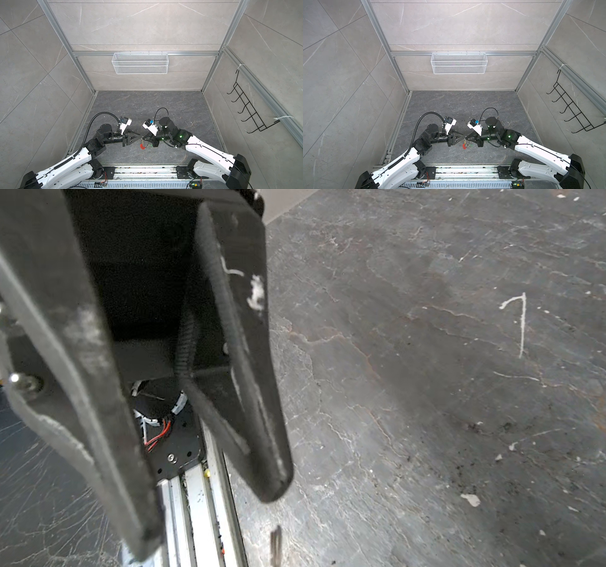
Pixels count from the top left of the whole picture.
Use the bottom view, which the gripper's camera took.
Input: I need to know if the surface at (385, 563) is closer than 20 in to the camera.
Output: Yes.
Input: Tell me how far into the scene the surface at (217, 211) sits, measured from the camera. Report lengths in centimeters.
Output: 10.6 cm.
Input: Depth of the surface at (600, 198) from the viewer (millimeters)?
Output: 382 mm.
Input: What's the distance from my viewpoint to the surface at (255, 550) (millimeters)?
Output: 306 mm.
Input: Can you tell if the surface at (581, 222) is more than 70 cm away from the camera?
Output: No.
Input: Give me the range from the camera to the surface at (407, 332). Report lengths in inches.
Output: 14.8 in.
